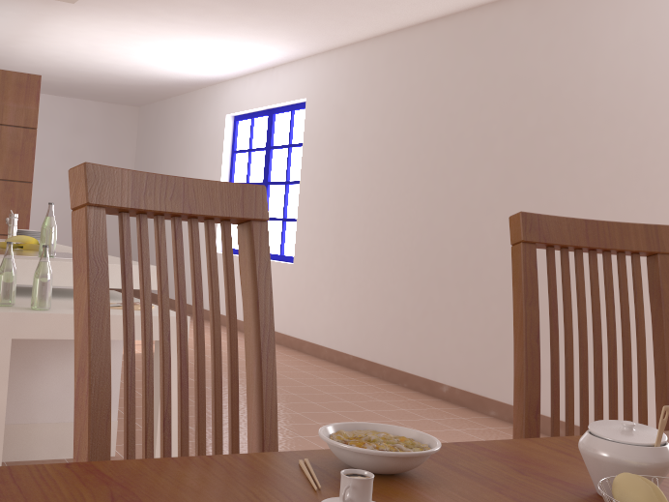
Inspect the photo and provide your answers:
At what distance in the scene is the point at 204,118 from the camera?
9.32 metres

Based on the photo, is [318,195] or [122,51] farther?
[122,51]

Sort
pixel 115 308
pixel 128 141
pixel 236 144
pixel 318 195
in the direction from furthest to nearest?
pixel 128 141
pixel 236 144
pixel 318 195
pixel 115 308

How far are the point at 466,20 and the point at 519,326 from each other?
4.36 m

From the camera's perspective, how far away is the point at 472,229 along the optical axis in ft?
17.7

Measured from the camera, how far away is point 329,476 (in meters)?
0.92

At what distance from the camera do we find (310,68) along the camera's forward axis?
7300 mm

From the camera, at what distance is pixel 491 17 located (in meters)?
5.35

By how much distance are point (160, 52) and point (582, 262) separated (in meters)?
6.53

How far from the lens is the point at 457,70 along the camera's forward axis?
18.4ft

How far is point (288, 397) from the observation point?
5.16 m

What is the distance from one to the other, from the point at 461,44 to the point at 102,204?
482 cm

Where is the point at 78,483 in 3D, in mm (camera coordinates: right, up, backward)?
(-244, -222, -811)

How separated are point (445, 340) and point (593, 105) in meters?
1.77

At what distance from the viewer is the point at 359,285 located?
6.47 metres

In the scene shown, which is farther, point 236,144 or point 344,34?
point 236,144

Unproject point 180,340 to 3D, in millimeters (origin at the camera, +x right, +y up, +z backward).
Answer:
(-212, -123, -1170)

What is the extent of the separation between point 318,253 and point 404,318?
4.26ft

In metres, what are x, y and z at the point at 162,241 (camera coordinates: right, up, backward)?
(-0.24, 0.01, -1.16)

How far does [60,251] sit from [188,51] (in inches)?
141

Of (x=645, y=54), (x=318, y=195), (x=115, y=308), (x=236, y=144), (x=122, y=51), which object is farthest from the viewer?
(x=236, y=144)

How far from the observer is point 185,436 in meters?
1.17

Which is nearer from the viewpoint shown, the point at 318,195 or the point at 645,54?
the point at 645,54
